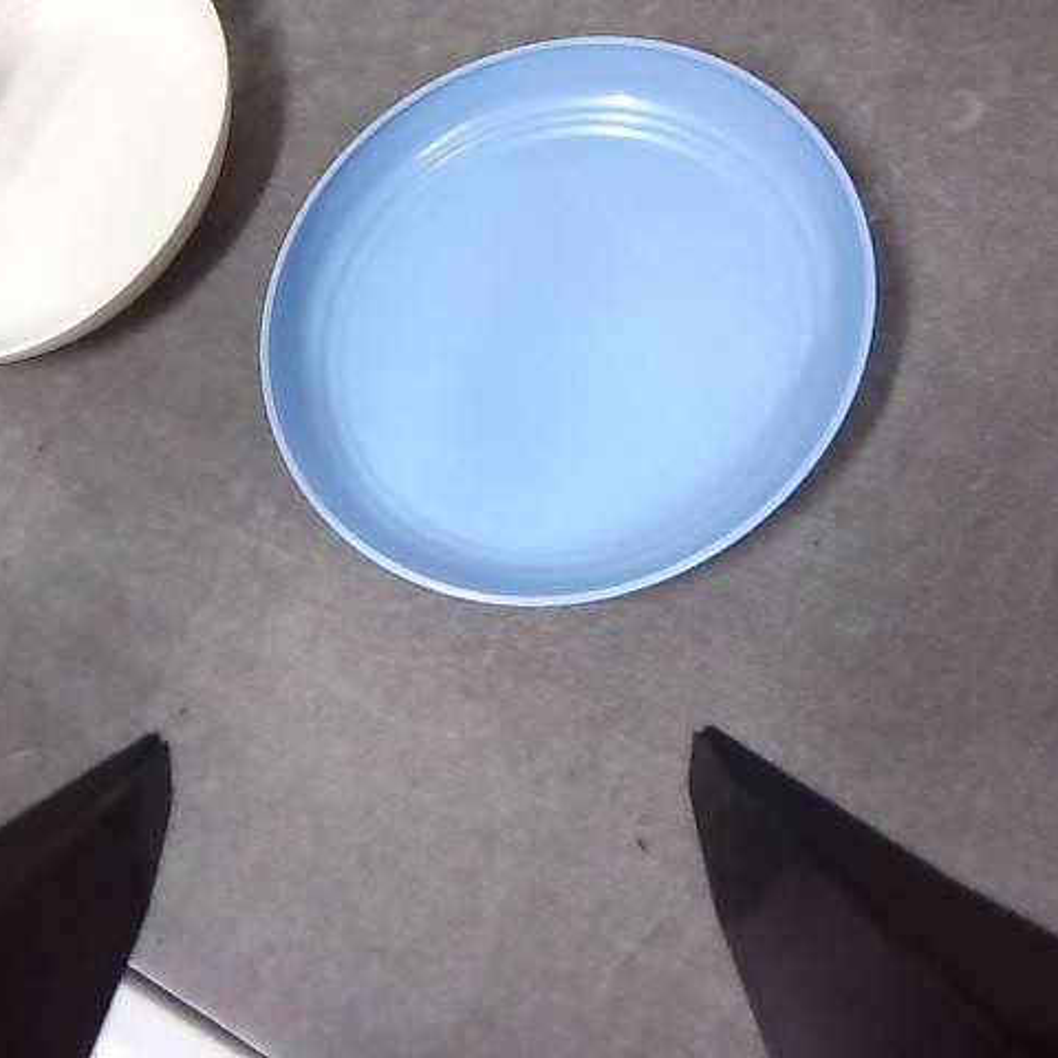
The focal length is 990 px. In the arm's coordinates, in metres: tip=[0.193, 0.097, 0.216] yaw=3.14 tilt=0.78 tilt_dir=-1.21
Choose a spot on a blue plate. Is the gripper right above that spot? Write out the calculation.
Blue plate: at (569, 320)
Spot straight below the gripper: (642, 835)
Gap right in the picture ≈ -0.012 m
Gap up in the picture ≈ 0.170 m
Picture right, in the arm's axes = (cos(yaw), sin(yaw)) = (cos(3.14), sin(3.14)) = (-1.000, 0.002)
Picture up, in the arm's axes = (-sin(yaw), cos(yaw)) = (-0.002, -1.000)
Move = gap right × picture right + gap up × picture up = -0.012 × (-1.000, 0.002) + 0.170 × (-0.002, -1.000) = (0.012, -0.170) m
New position = tip + move = (0.193, 0.097) + (0.012, -0.170) = (0.205, -0.073) m
Distance to move = √(0.012² + (-0.170)²) = 0.170 m
Lined up (within 0.02 m)? 0.170 ≥ 0.02, so no
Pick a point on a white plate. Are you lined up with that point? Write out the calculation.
White plate: at (27, 177)
Spot straight below the gripper: (642, 835)
Gap right in the picture ≈ -0.238 m
Gap up in the picture ≈ 0.269 m
Picture right, in the arm's axes = (cos(yaw), sin(yaw)) = (cos(3.14), sin(3.14)) = (-1.000, 0.002)
Picture up, in the arm's axes = (-sin(yaw), cos(yaw)) = (-0.002, -1.000)
Move = gap right × picture right + gap up × picture up = -0.238 × (-1.000, 0.002) + 0.269 × (-0.002, -1.000) = (0.237, -0.269) m
New position = tip + move = (0.193, 0.097) + (0.237, -0.269) = (0.430, -0.172) m
Distance to move = √(0.237² + (-0.269)²) = 0.359 m
Lined up (within 0.02 m)? 0.359 ≥ 0.02, so no
